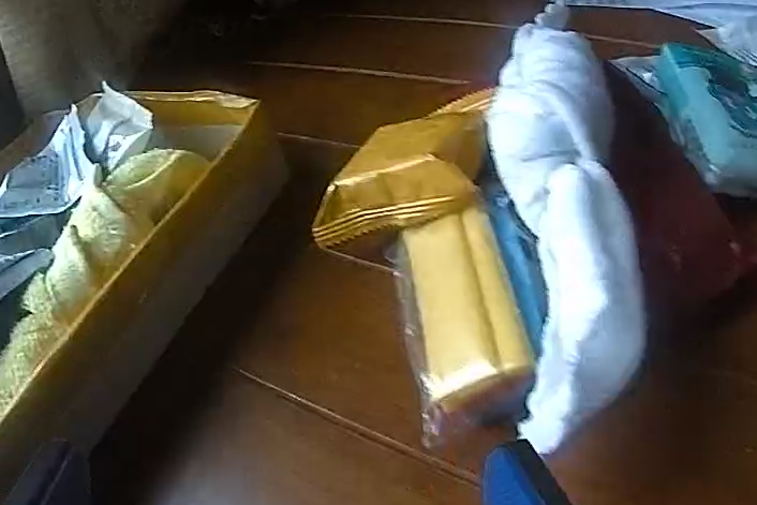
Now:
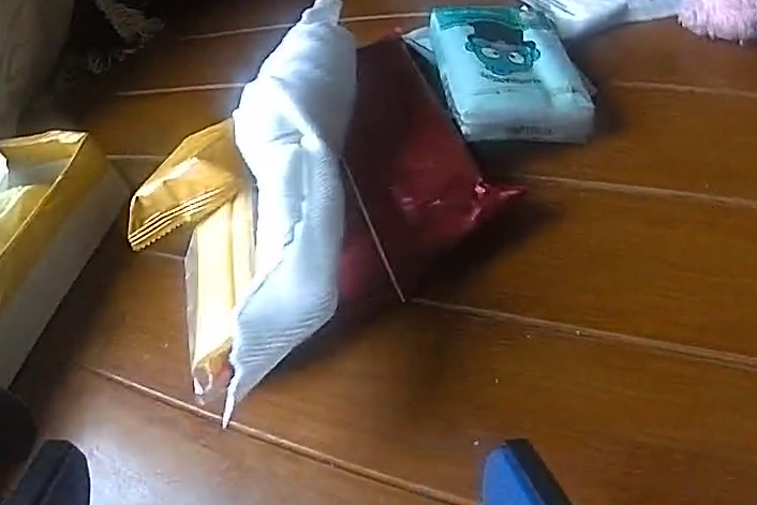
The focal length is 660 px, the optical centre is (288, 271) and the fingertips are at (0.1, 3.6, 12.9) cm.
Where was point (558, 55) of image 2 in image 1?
out of view
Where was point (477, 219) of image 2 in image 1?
[736, 279]
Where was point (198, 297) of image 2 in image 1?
[423, 319]
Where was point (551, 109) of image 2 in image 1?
out of view
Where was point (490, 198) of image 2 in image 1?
[745, 259]
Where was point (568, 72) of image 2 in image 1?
out of view
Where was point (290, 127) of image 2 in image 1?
[568, 144]
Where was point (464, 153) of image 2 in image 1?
[716, 206]
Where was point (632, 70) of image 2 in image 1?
out of view
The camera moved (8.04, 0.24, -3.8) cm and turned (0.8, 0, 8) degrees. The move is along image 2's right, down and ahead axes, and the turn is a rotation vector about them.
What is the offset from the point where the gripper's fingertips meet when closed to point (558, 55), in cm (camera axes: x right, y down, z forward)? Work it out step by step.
In image 1: out of view, so can't triangulate
Estimated depth ≈ 24.7 cm
Right of the camera ≈ 11.2 cm
Down from the camera ≈ -9.0 cm
Offset = (right, down, depth) − fingertips = (11.2, -9.0, 24.7) − (0.1, 3.6, 12.9) = (11.1, -12.6, 11.8) cm
Would closing now pinch that exact spot? no
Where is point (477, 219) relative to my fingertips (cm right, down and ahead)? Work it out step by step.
In image 1: (736, 279)
Lens distortion: too large to triangulate
Estimated depth ≈ 21.8 cm
Right of the camera ≈ 6.4 cm
Down from the camera ≈ -1.8 cm
Offset = (right, down, depth) − fingertips = (6.4, -1.8, 21.8) − (0.1, 3.6, 12.9) = (6.3, -5.4, 8.9) cm
Would closing now pinch that exact spot? no
